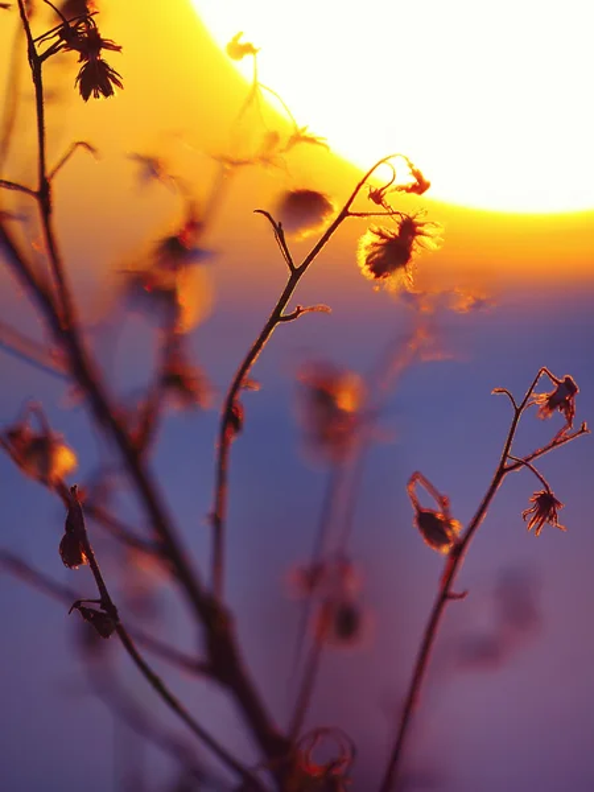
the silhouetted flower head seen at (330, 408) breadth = 1.2 cm.
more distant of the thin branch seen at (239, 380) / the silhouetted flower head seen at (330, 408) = The silhouetted flower head.
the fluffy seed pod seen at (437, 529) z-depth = 20.4 cm.
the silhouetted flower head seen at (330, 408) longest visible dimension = 1.9 cm.
